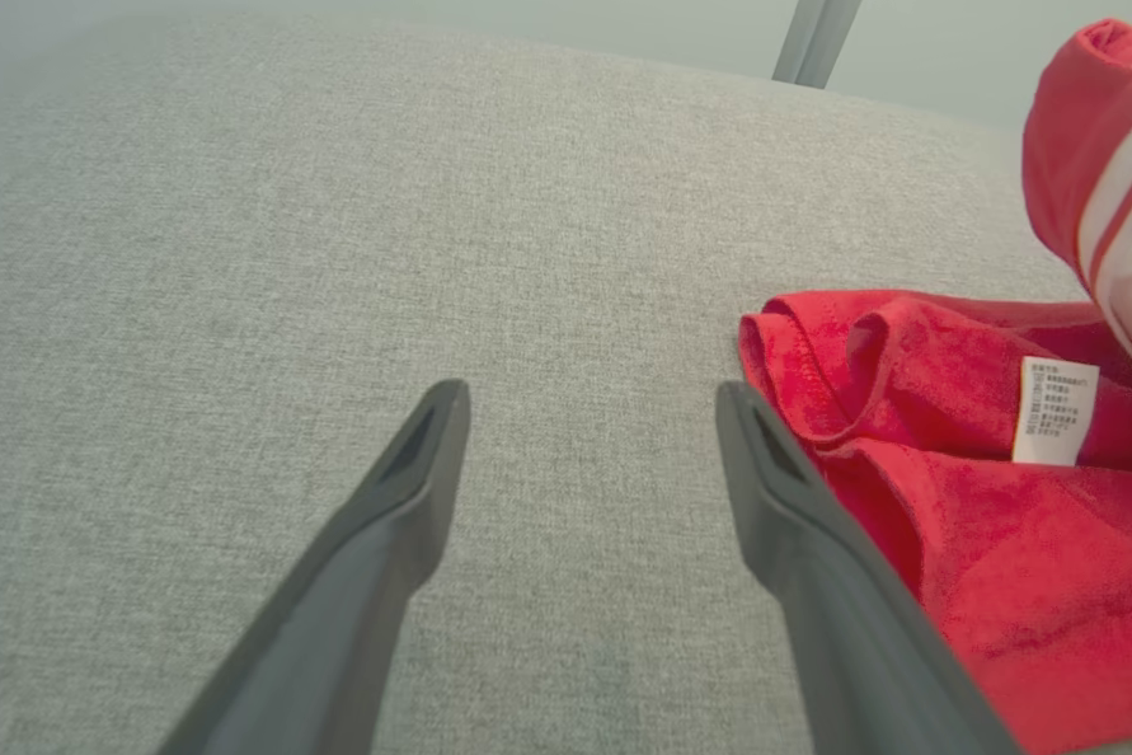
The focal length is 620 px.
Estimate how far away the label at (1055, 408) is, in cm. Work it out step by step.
Physical span ≈ 3.2 cm
Edge pixels: (1050, 464), (1061, 360)
Span in the image = √((1061 - 1050)² + (464 - 360)²) = 105 px
Depth = focal length · physical span / span in the image = 620 · 3.2 / 105 = 18.9 cm
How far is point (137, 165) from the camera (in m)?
0.241
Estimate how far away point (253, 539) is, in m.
0.148
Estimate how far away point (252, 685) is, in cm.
5.8
